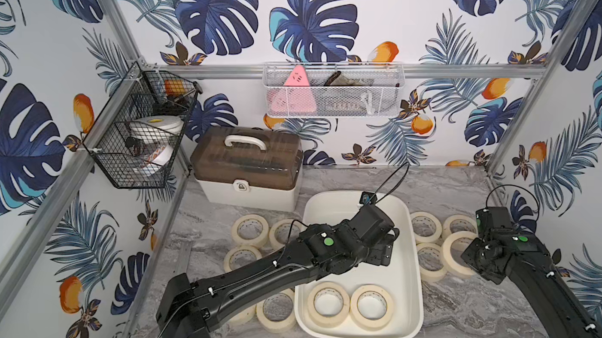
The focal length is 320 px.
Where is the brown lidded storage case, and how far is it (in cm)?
(261, 170), 100.9 cm
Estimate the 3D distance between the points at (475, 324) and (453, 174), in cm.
56.7
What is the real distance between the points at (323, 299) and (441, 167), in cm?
71.3
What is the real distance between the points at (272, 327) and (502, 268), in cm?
56.2
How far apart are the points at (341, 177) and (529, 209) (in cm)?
63.9
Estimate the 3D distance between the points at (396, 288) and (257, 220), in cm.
48.0
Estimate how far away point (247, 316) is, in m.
0.85
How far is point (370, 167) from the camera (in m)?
1.26
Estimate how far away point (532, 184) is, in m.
1.03
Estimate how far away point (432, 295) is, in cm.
91.7
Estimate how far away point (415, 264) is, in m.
0.88
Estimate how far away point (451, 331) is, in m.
0.85
